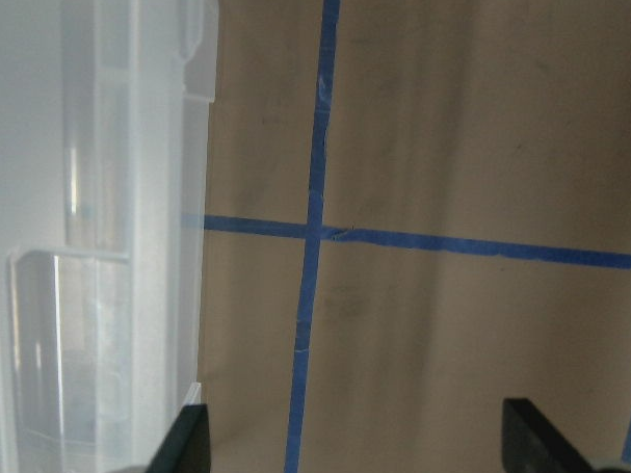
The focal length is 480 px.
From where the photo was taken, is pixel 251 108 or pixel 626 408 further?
pixel 626 408

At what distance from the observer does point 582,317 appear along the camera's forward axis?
1.041 feet

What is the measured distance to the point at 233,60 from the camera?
296 mm

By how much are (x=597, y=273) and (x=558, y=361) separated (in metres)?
0.064

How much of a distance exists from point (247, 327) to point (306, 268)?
0.058 m

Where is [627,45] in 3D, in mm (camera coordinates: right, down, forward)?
(184, -113, 283)

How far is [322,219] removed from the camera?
313mm

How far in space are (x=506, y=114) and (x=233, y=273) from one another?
7.87 inches

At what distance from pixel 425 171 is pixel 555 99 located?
8.7cm

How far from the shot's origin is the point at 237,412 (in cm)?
34.3

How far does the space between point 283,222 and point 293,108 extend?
0.072m

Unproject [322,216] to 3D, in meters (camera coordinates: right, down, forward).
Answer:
(0.005, -0.013, 0.313)

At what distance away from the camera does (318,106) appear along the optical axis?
29.9 centimetres

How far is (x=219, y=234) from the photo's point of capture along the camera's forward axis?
1.044 feet

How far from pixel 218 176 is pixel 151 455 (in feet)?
0.583

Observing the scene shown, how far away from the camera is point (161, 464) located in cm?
11.3

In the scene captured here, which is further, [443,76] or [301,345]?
[301,345]

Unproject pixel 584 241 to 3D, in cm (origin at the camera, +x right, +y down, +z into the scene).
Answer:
(17.2, 0.3, 30.7)

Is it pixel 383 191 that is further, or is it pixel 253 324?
pixel 253 324

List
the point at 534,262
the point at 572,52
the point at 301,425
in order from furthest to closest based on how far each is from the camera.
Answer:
the point at 301,425 → the point at 534,262 → the point at 572,52

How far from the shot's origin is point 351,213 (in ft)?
1.021

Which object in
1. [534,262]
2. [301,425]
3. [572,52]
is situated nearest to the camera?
[572,52]

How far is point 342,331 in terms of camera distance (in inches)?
12.89
